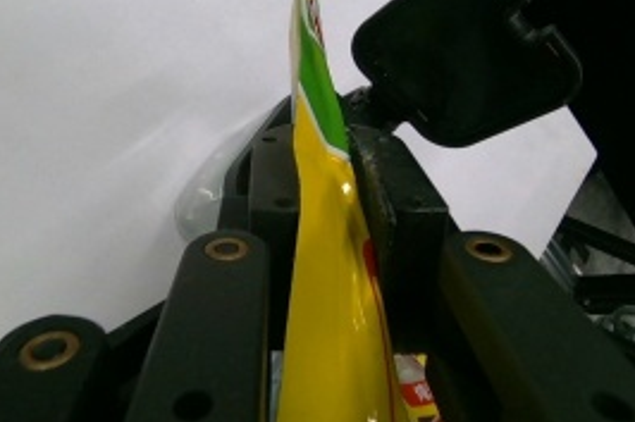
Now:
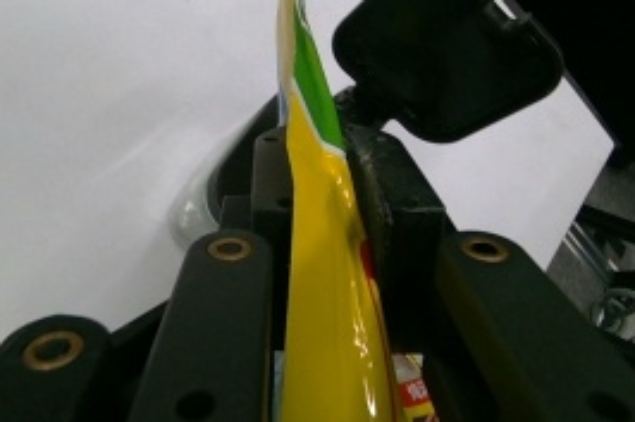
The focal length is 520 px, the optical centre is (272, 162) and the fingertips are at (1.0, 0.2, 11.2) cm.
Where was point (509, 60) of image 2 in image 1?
[529, 69]
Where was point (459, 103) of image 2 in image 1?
[474, 109]
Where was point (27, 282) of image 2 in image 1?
[32, 273]
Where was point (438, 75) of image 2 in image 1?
[456, 80]
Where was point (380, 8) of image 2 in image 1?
[405, 12]
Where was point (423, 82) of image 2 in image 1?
[439, 86]
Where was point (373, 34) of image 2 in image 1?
[394, 37]
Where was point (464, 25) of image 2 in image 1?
[487, 32]
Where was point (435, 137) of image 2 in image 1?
[449, 141]
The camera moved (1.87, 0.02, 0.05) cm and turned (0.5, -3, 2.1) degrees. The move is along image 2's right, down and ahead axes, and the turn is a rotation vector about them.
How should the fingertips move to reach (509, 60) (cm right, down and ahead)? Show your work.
Match in image 1: (529, 69)
Lens distortion: small
With the camera's turn undone = (529, 69) rotated by (-0.5, 3, -2.1) degrees = (560, 61)
Parallax in x = 560 - 509 = 51 px
Pixels from centre = 560 - 272 = 288 px
Depth = (focal length * move right - pixels from centre * move ahead) / parallax = (520 * 1.87 - 288 * 0.05) / 51 = (972.4 - 14.4) / 51 = 958 / 51 = 18.8 cm
Right of the camera = (x - centre x) * depth / focal length = (509 - 272) * 18.8 / 520 = 8.6 cm
Down from the camera = (y - centre y) * depth / focal length = (60 - 162) * 18.8 / 520 = -3.7 cm
From the fingertips = (right, down, depth) - fingertips = (8.6, -3.7, 18.8) - (1.0, 0.2, 11.2) = (7.6, -3.9, 7.6) cm
Is that point where the fingertips would close? no
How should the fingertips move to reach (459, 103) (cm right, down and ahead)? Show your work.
Match in image 1: (474, 109)
Lens distortion: small
With the camera's turn undone = (474, 109) rotated by (-0.5, 3, -2.1) degrees = (504, 104)
Parallax in x = 504 - 459 = 45 px
Pixels from centre = 504 - 272 = 232 px
Depth = (focal length * move right - pixels from centre * move ahead) / parallax = (520 * 1.87 - 232 * 0.05) / 45 = (972.4 - 11.6) / 45 = 960.8 / 45 = 21.4 cm
Right of the camera = (x - centre x) * depth / focal length = (459 - 272) * 21.4 / 520 = 7.7 cm
Down from the camera = (y - centre y) * depth / focal length = (103 - 162) * 21.4 / 520 = -2.4 cm
From the fingertips = (right, down, depth) - fingertips = (7.7, -2.4, 21.4) - (1.0, 0.2, 11.2) = (6.7, -2.6, 10.2) cm
Is that point where the fingertips would close? no
